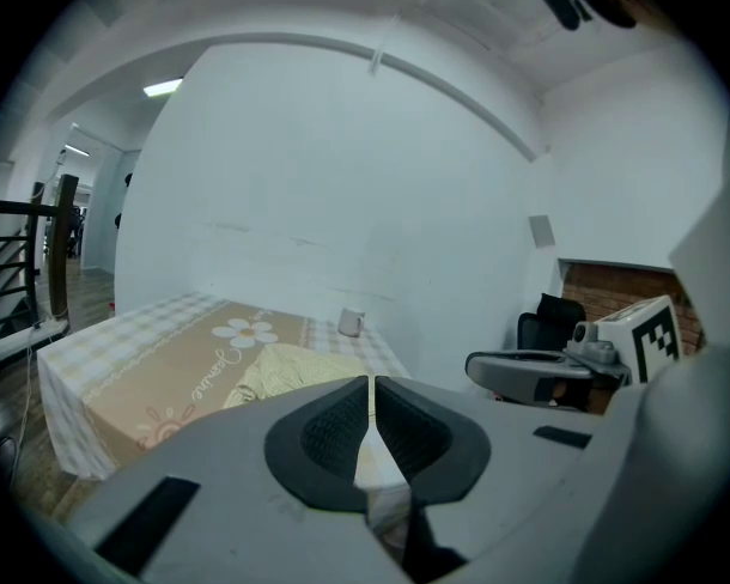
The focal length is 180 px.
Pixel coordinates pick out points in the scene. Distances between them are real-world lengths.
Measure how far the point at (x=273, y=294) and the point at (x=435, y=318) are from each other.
approximately 28.5 in

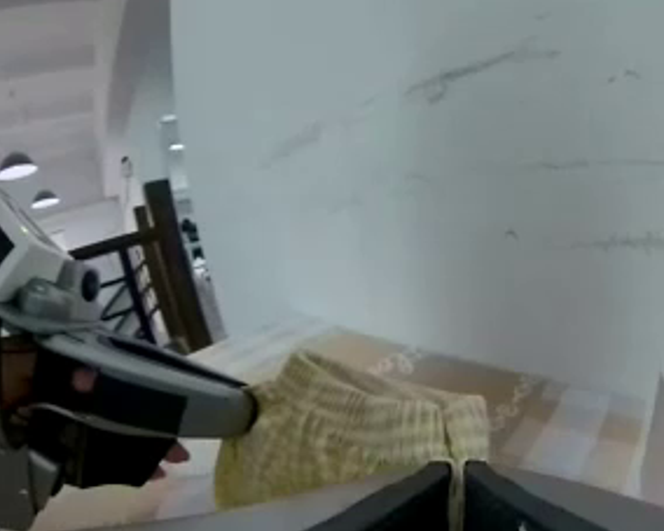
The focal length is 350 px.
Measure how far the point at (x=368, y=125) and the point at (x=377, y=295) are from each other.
approximately 8.2 in

